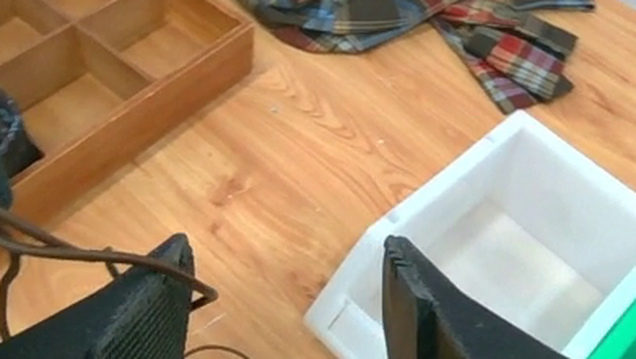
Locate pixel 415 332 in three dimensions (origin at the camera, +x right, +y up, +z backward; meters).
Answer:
(0.014, -0.022, -0.102)

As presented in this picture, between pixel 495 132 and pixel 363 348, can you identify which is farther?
pixel 495 132

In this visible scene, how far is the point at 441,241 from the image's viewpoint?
1.508ft

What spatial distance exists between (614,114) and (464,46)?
13.0cm

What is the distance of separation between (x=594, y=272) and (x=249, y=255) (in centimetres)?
21.9

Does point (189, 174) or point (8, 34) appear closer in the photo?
point (189, 174)

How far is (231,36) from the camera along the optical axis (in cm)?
48.9

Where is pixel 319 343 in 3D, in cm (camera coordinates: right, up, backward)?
(0.1, -9.6, -41.1)

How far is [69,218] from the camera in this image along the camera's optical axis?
1.449ft

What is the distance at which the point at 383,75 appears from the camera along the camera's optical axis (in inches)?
21.71

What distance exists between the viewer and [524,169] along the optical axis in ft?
1.454

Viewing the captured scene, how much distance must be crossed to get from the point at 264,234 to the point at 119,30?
198mm

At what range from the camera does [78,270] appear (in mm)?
421

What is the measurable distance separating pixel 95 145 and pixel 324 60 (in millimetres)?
202

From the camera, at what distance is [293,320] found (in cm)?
41.8

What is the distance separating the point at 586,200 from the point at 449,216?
8.2 centimetres

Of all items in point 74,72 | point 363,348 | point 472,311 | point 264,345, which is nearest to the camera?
point 472,311

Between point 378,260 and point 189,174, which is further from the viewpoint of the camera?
point 189,174

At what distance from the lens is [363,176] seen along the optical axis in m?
0.489

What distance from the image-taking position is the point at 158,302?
115 millimetres

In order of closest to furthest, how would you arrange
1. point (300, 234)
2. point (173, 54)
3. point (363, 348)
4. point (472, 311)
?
point (472, 311) < point (363, 348) < point (300, 234) < point (173, 54)

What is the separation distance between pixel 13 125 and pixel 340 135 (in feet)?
0.732

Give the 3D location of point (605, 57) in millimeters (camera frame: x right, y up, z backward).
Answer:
(248, 105, -597)
